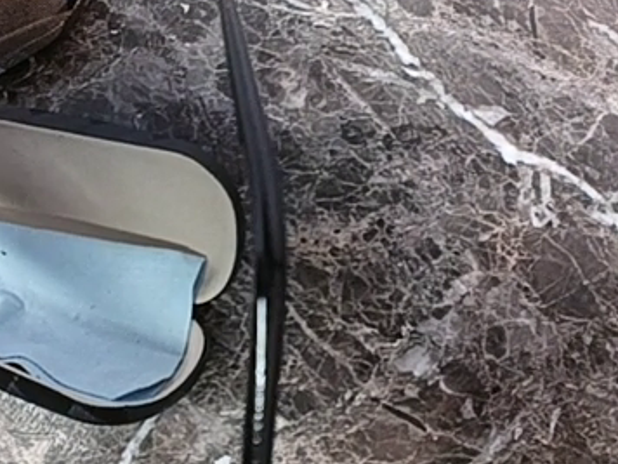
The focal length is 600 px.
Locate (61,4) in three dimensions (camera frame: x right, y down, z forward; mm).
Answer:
(-108, -104, 239)

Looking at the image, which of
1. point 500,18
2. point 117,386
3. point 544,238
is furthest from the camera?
point 500,18

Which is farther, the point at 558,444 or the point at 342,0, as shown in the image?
the point at 342,0

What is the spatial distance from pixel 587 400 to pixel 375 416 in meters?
0.07

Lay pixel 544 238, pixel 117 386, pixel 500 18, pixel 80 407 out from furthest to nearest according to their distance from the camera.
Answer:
pixel 500 18 > pixel 544 238 > pixel 117 386 > pixel 80 407

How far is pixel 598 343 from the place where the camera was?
0.19 meters

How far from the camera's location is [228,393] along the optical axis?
0.670 ft

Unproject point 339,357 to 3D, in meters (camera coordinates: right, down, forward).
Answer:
(0.011, 0.043, 0.202)

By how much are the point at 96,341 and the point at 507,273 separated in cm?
14.8

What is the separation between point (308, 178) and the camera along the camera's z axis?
22.2 cm

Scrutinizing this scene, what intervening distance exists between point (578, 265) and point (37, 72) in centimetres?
25.0

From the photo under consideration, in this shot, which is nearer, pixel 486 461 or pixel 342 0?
pixel 486 461

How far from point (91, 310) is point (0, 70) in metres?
0.14

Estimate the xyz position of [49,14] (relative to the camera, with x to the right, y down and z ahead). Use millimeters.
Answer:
(-113, -100, 238)

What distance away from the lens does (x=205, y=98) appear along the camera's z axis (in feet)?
0.78

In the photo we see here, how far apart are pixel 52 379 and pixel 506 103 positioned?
192 mm

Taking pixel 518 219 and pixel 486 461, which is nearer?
pixel 486 461

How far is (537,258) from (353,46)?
0.359ft

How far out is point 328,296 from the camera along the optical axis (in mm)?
209

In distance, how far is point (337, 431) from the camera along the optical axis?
195 mm

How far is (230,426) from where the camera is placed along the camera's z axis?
0.658ft

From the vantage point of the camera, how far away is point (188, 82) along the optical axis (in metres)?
0.24

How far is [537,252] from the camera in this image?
0.662 ft
